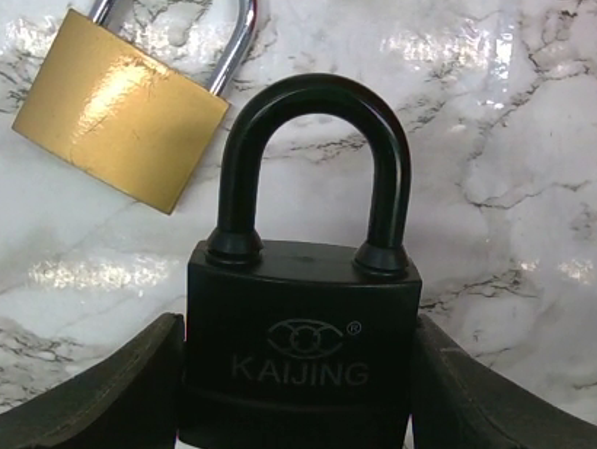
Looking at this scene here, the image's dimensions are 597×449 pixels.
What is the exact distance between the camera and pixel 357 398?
0.128 meters

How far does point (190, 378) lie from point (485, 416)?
72 millimetres

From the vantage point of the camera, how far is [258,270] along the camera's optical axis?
124 mm

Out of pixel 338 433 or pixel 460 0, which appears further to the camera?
pixel 460 0

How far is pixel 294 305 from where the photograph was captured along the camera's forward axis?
0.398 feet

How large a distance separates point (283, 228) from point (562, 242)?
0.414ft

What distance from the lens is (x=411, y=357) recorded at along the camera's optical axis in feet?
0.419

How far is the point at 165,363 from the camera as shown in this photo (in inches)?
4.59

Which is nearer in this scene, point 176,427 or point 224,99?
point 176,427

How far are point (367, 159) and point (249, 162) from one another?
4.84 inches

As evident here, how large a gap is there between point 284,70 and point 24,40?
0.331ft

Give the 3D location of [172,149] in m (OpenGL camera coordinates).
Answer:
(-0.048, 0.028, -0.222)

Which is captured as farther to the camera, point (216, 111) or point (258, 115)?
point (216, 111)

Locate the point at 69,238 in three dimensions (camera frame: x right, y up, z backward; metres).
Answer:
(-0.096, -0.006, -0.242)

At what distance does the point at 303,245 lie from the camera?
5.67 inches

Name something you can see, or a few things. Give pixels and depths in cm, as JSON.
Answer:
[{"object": "brass padlock", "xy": [123, 111], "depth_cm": 21.6}, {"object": "black padlock", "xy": [297, 337], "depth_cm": 12.3}]

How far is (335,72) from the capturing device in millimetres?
234

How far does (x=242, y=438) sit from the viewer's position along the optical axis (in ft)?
0.423
